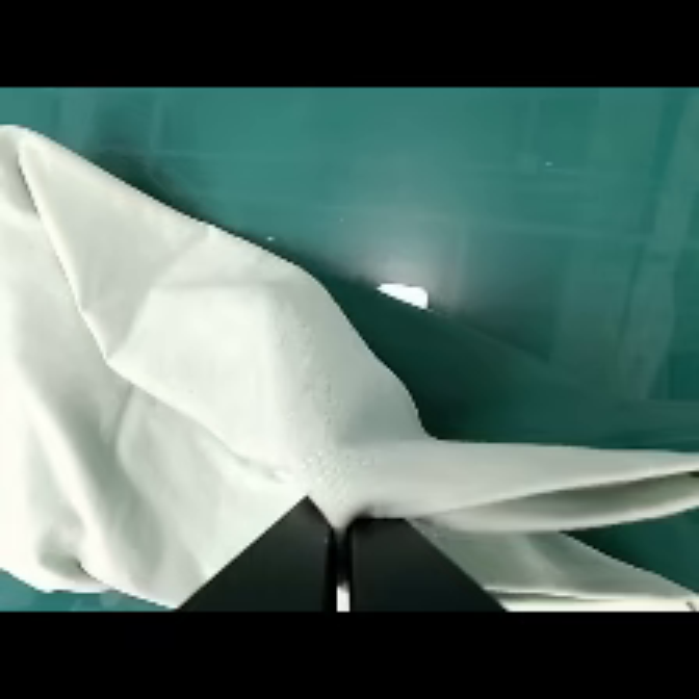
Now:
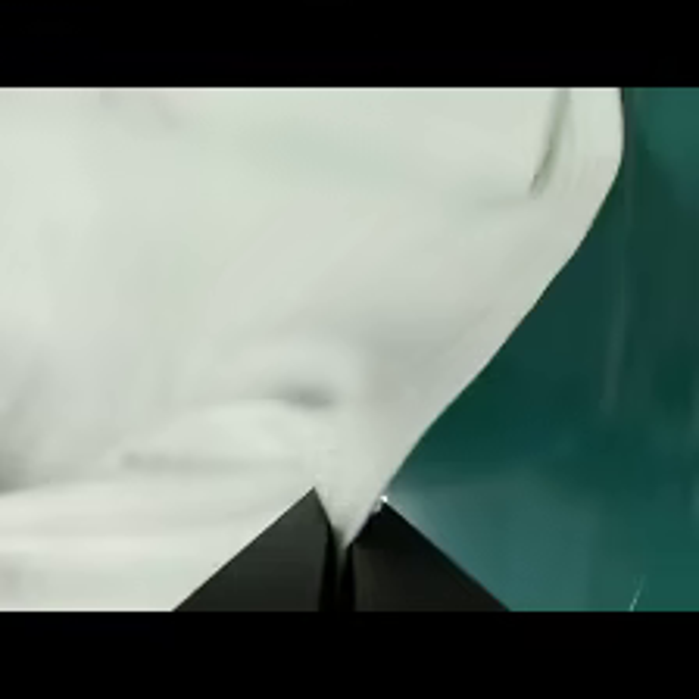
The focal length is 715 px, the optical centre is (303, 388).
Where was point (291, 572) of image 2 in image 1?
on the gripper
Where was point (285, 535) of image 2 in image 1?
on the gripper
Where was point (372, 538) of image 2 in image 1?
on the gripper
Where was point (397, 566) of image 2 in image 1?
on the gripper
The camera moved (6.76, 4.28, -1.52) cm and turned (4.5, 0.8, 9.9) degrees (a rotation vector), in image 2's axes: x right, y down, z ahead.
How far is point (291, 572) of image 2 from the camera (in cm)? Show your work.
Same point in image 1: it moves with the camera, so can't triangulate
Estimated depth ≈ 11.7 cm
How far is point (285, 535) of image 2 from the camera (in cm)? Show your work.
Same point in image 1: it moves with the camera, so can't triangulate
Estimated depth ≈ 13.3 cm
